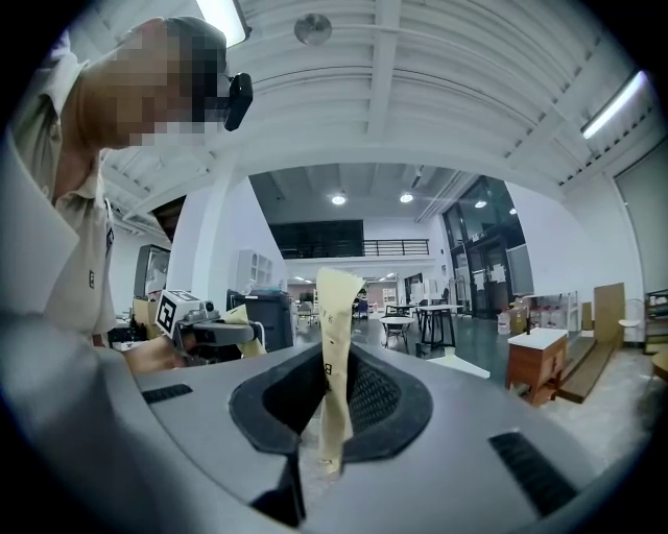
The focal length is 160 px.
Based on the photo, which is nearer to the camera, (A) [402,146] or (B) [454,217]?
(A) [402,146]

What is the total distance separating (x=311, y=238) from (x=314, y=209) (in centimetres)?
152.5

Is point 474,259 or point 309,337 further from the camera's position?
point 474,259

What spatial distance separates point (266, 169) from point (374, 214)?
6.920 metres

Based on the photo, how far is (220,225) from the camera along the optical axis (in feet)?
3.988

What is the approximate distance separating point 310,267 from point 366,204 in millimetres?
4296

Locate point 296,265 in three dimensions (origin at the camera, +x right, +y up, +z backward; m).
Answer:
(-1.896, -0.049, -7.295)

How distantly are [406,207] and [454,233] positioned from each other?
286.3cm

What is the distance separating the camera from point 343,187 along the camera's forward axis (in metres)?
7.138

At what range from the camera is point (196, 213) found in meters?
1.608

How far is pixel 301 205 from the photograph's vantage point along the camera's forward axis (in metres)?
7.774

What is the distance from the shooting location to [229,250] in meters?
1.345

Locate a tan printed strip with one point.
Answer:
(335, 323)

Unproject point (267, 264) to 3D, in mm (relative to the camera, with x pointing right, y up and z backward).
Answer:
(-1648, 0, -3553)

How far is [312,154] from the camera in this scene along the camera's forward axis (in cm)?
136.8

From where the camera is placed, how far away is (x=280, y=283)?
15.385 feet

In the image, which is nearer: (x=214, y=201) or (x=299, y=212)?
(x=214, y=201)

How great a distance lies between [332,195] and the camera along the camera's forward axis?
7787 millimetres
